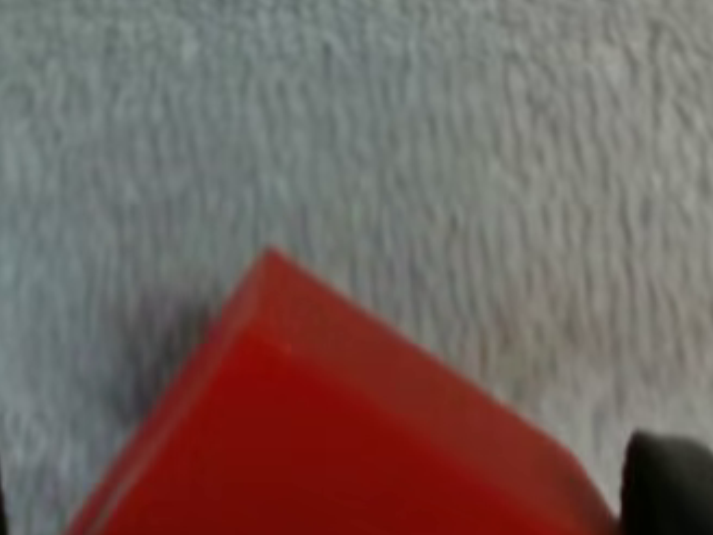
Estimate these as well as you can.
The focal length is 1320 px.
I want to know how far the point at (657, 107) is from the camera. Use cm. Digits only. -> 15.7
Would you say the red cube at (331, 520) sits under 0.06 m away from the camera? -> no
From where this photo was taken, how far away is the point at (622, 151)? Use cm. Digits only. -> 15.8
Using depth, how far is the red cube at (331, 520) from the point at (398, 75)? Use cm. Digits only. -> 6.6
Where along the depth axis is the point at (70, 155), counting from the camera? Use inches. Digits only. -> 6.0
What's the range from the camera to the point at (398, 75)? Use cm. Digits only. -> 15.3
